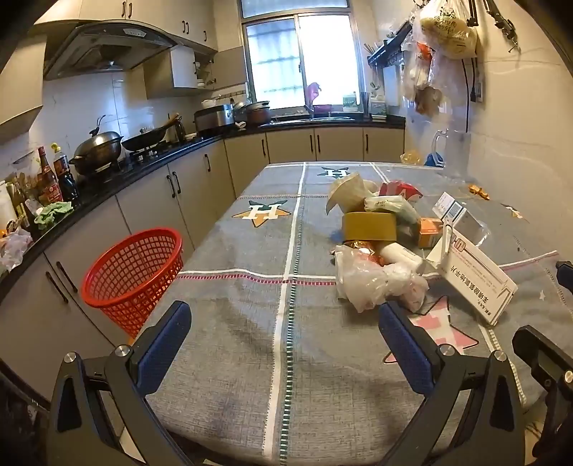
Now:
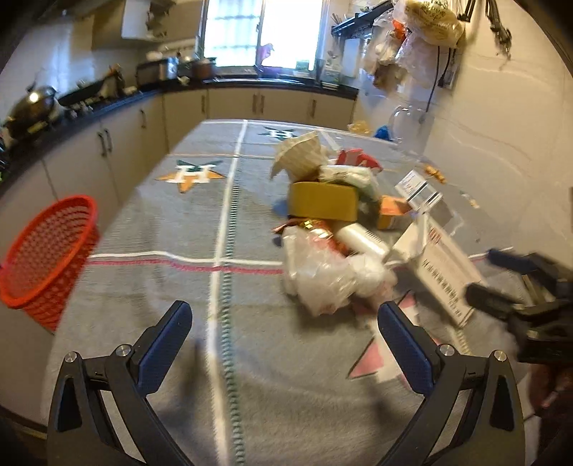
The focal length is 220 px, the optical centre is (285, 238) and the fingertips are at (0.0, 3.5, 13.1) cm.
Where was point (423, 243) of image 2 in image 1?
[445, 250]
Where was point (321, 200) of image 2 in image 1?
[365, 225]
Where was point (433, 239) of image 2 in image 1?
[459, 248]
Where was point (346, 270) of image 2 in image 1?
[380, 274]
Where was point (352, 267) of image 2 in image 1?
[385, 272]
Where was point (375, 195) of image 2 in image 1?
[412, 217]
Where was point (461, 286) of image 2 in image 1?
[488, 287]
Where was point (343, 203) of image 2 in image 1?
[383, 226]
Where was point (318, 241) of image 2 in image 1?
[360, 255]
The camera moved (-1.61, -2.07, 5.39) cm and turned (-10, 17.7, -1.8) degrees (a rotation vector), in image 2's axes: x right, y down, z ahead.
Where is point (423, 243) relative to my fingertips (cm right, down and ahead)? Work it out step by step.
Same point in image 1: (445, 250)
Lens distortion: too large to triangulate
Depth by eye: about 14.5 cm
Right of the camera: about 10.6 cm
Down from the camera: about 0.4 cm
Offset = (right, down, depth) - fingertips = (10.6, 0.4, 14.5) - (0.0, 3.5, 13.1) = (10.6, -3.1, 1.4) cm
If I closed now, would that point be between the fingertips? no
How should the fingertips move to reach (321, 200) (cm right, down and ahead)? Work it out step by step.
Same point in image 1: (365, 225)
Lens distortion: too large to triangulate
Depth by eye: about 19.2 cm
Right of the camera: about 3.3 cm
Down from the camera: about -3.4 cm
Offset = (right, down, depth) - fingertips = (3.3, -3.4, 19.2) - (0.0, 3.5, 13.1) = (3.3, -6.9, 6.1) cm
If I closed now, would that point be between the fingertips? no
